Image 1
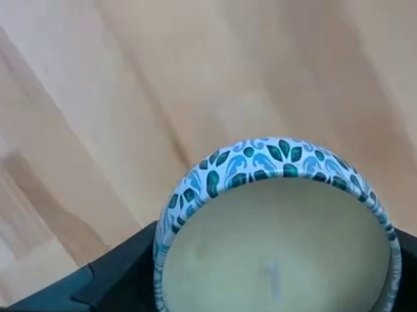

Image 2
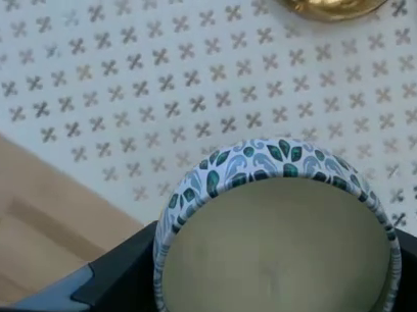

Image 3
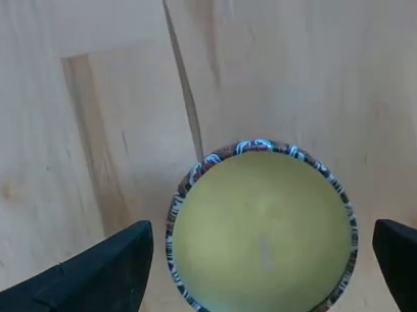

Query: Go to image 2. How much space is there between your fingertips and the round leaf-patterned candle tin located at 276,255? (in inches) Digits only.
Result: 1.0
